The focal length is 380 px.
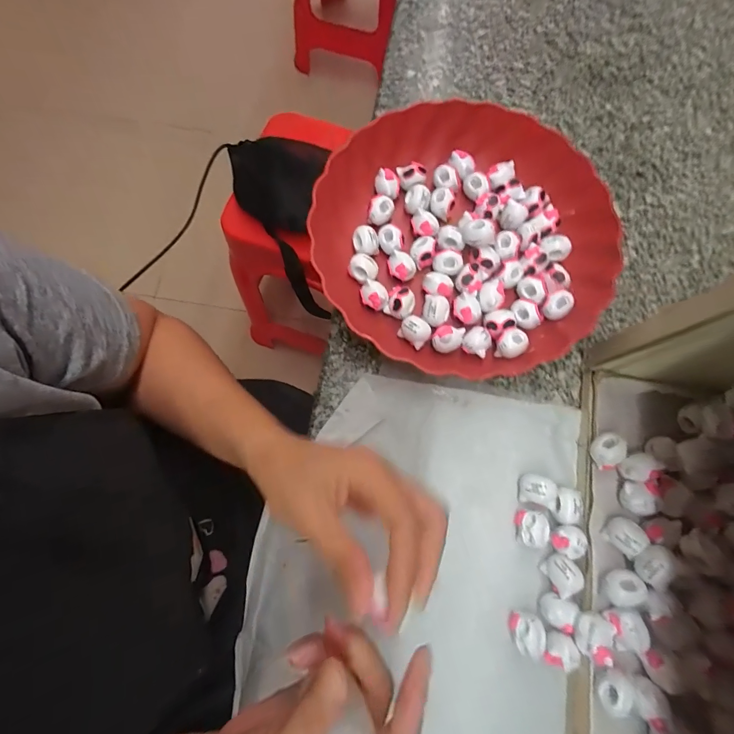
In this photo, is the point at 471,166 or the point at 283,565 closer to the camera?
the point at 283,565

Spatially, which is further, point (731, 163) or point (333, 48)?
point (333, 48)

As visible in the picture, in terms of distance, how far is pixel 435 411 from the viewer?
0.993 feet

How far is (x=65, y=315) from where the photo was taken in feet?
0.687

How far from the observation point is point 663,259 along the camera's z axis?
350 mm

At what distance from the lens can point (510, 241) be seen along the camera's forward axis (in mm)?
326

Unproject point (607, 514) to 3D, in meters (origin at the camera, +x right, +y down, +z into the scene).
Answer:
(0.175, 0.108, 0.275)

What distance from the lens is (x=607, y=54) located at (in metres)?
0.414

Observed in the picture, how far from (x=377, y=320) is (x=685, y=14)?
0.520m

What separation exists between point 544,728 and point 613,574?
12.0 cm

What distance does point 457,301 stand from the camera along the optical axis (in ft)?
1.043

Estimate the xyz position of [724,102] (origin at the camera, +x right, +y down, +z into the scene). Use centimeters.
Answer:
(37.7, -27.9, 39.9)

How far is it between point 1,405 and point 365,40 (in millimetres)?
1702

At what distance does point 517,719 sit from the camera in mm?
271

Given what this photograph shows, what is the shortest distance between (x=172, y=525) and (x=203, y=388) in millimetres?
99

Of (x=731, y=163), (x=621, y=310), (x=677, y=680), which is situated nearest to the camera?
(x=677, y=680)

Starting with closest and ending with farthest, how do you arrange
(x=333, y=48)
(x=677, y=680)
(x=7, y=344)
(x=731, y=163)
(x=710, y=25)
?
(x=7, y=344), (x=677, y=680), (x=731, y=163), (x=710, y=25), (x=333, y=48)

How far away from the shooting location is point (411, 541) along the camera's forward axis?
0.173 m

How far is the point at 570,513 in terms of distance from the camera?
27.3cm

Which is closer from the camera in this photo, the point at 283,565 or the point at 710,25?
the point at 283,565

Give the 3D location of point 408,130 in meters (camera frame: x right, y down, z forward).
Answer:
(0.037, -0.212, 0.338)

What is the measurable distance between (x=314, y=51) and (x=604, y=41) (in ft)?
4.505

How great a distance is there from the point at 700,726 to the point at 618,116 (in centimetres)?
51.1
